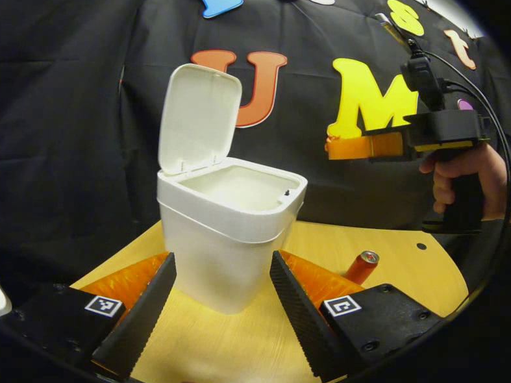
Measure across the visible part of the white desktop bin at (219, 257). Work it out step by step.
Physical size ≈ 20.2 cm
Edge pixels: (158, 186), (304, 194)
Size in the image = √((304 − 158)² + (194 − 186)²) = 146 px
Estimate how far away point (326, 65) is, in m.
0.509
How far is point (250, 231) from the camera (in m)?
0.211
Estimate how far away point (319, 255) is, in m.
0.507
